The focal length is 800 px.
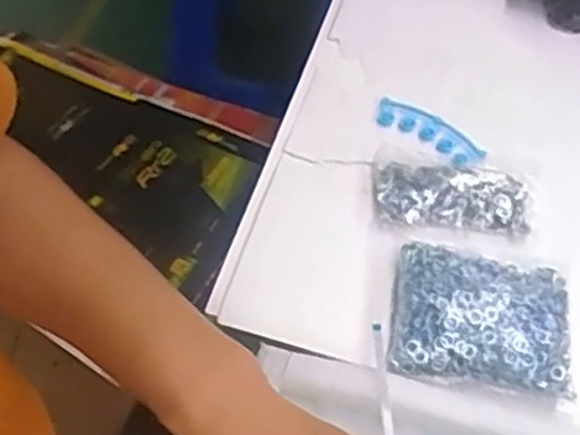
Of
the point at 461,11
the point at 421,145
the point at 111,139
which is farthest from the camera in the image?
the point at 111,139

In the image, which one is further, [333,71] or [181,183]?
[181,183]

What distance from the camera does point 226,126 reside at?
1.14m

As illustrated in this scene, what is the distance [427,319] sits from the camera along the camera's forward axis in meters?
0.54

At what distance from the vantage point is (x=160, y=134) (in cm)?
115.3

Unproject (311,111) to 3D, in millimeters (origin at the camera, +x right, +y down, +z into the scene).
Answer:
(18, -90, 685)

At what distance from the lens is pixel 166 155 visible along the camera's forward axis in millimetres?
1123

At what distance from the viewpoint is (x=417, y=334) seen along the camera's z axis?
21.00 inches

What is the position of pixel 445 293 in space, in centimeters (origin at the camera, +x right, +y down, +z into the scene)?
(10.6, 5.2, 54.7)

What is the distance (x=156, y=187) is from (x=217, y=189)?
9.0 centimetres

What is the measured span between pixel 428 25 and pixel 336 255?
0.26 m

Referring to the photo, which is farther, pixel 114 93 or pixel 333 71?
pixel 114 93

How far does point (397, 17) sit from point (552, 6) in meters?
0.15

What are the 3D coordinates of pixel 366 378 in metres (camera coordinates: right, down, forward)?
(0.047, 0.100, 0.497)

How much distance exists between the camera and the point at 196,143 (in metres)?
1.13

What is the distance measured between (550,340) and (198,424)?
0.25 metres

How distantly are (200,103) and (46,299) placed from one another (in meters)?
0.75

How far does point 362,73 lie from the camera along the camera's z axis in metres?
0.71

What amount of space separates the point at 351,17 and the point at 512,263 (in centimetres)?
29.0

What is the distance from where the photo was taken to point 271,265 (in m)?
0.65

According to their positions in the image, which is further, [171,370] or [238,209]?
[238,209]

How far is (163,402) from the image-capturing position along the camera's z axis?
431 mm

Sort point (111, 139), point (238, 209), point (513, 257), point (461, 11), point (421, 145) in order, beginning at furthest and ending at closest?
point (111, 139) > point (238, 209) > point (461, 11) > point (421, 145) > point (513, 257)
